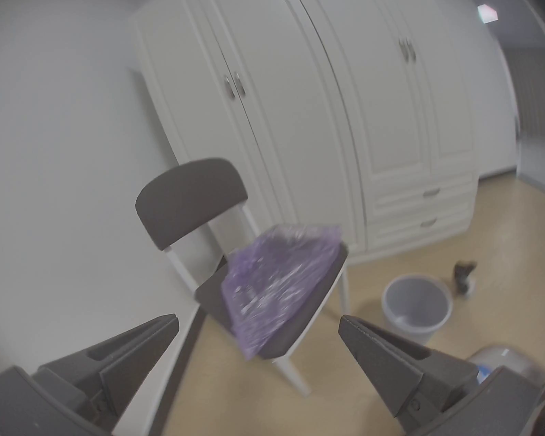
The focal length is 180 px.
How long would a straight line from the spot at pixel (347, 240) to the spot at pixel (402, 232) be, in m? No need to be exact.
0.33 m
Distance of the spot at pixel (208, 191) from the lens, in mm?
Depth: 572 mm.
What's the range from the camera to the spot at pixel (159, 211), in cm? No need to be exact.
46 cm or so.
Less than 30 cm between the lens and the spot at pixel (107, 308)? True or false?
False.
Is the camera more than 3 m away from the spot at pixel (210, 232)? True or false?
False.
